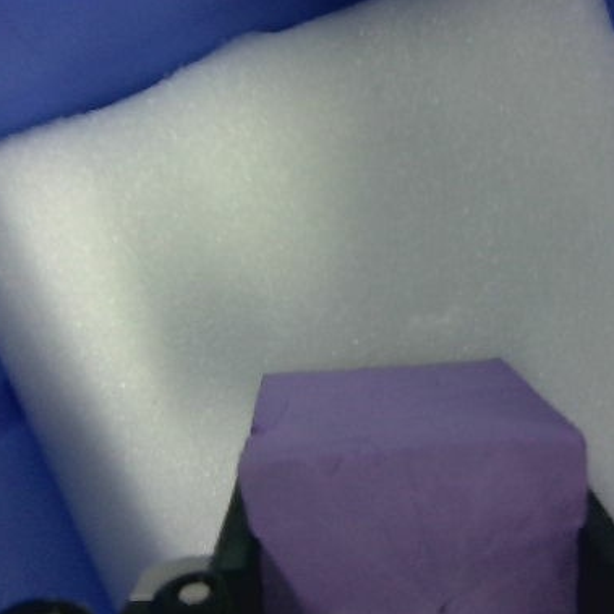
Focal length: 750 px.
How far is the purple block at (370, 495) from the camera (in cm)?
12.5
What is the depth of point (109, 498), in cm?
18.5
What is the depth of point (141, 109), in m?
0.181
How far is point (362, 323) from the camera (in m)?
0.185
